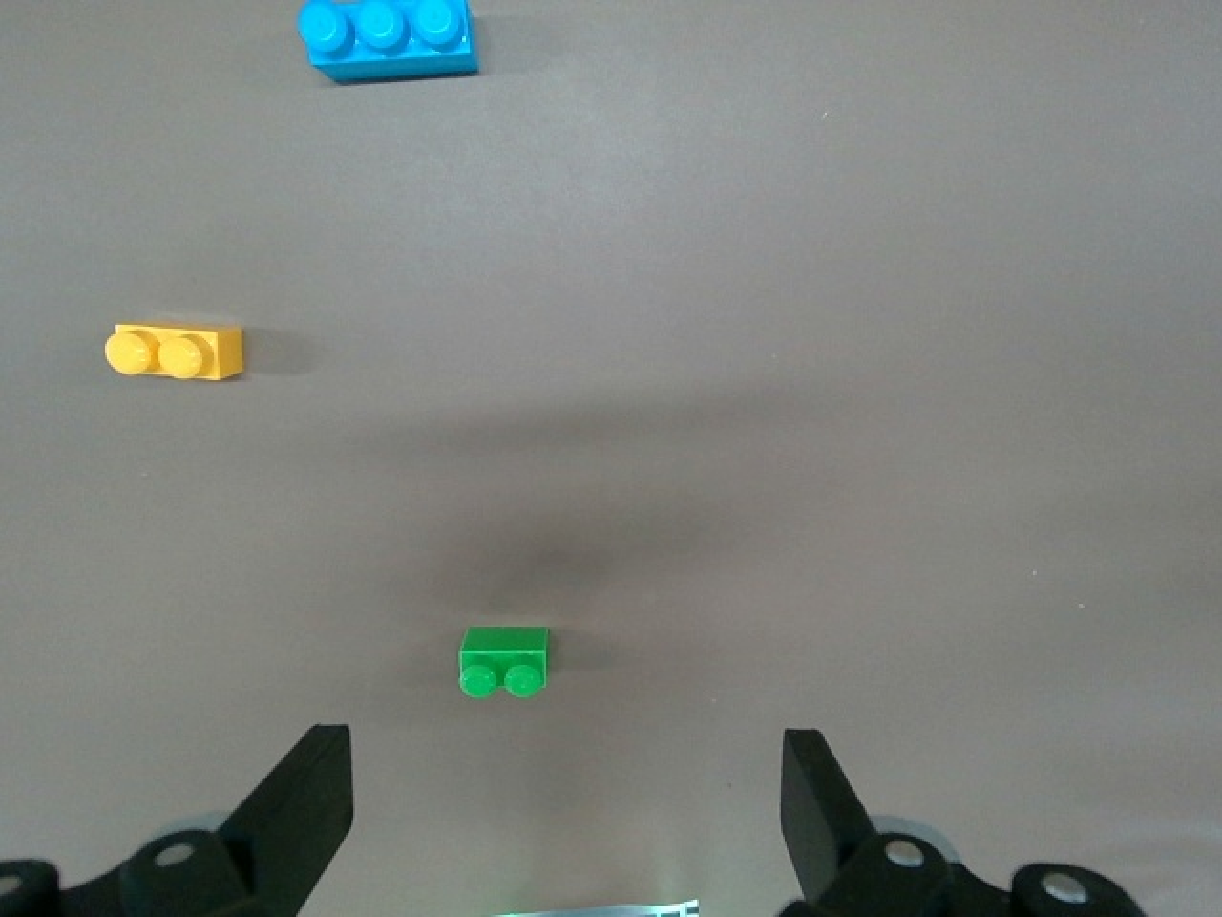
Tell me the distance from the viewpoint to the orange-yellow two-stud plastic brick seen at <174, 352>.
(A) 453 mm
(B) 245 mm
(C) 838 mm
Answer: A
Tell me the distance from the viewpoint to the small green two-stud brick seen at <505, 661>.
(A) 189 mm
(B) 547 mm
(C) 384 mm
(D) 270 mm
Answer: B
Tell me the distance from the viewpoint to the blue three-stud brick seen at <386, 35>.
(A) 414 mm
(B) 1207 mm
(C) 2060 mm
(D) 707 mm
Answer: A
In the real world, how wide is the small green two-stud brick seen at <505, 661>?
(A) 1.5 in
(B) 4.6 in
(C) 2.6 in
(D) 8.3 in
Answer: C
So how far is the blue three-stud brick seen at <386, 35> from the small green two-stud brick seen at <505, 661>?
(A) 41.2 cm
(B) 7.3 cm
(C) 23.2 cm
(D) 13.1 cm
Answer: A
